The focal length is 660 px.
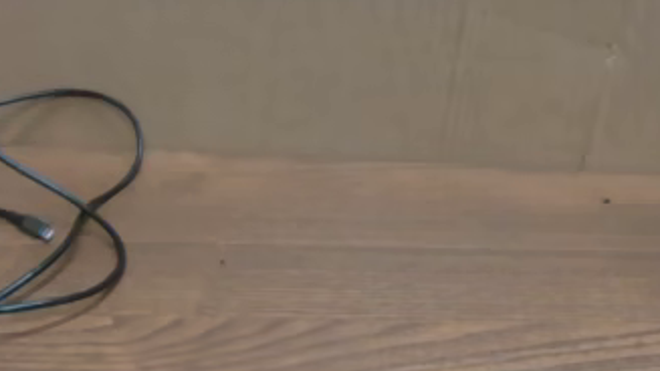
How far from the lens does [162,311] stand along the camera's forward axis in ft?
1.30

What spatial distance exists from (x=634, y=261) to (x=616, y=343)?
11.0cm

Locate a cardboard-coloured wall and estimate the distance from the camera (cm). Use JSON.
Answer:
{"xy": [523, 3], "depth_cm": 58.0}

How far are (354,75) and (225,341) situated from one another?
305mm

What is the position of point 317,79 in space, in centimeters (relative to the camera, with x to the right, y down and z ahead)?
(-1.0, -9.4, 60.0)

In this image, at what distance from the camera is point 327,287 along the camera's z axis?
0.43 m

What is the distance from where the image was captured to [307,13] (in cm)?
57.6

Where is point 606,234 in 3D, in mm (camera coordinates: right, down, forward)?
(221, 39, 511)

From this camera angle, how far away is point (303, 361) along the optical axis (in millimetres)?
361

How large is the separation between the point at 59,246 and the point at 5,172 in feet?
0.52

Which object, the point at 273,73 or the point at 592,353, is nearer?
the point at 592,353

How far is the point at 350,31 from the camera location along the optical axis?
584 millimetres

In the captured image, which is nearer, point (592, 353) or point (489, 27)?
point (592, 353)

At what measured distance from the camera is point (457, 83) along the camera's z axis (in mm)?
608

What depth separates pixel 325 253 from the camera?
46.6 cm

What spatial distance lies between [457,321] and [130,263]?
0.22 meters

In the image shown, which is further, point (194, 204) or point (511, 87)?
point (511, 87)

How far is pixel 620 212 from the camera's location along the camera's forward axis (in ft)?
1.79
